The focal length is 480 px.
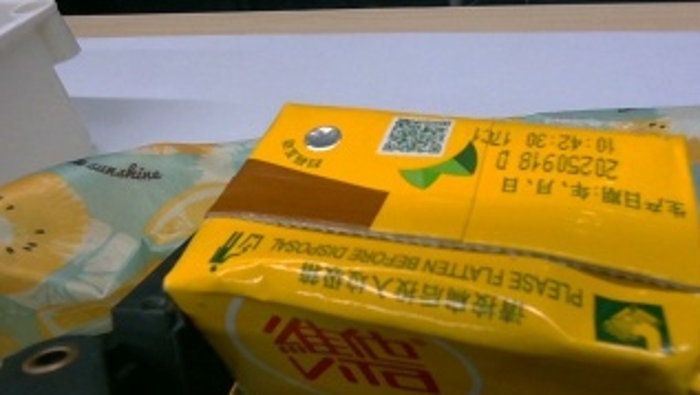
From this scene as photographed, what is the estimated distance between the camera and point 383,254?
63 millimetres

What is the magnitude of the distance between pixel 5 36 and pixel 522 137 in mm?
235

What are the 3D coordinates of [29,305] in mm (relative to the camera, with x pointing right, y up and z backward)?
(-83, -29, -133)

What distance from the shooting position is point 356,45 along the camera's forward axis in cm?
33.7

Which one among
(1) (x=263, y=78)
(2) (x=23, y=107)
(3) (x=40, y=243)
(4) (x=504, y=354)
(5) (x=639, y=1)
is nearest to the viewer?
(4) (x=504, y=354)

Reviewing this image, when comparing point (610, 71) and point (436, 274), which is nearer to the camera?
point (436, 274)

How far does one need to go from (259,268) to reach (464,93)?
23.1 centimetres

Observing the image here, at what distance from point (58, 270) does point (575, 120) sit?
0.15 meters

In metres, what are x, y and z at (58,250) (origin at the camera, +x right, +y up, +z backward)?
(-0.077, -0.014, -0.135)

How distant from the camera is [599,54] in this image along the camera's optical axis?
0.918 feet

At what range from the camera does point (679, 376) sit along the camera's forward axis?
1.94 inches

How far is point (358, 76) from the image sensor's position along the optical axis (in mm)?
304

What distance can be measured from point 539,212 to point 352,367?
0.03 m

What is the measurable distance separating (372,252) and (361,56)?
0.28 metres

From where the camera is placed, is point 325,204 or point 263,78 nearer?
point 325,204

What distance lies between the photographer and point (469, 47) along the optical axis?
0.31 meters

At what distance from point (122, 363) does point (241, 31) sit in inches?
14.11

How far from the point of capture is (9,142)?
23.0 cm

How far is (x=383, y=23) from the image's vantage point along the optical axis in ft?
1.21

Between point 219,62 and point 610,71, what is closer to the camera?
point 610,71

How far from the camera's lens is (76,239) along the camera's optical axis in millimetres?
136

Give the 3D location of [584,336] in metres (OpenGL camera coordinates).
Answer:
(0.027, -0.016, -0.052)

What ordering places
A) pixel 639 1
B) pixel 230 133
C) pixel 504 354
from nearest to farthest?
pixel 504 354 → pixel 230 133 → pixel 639 1
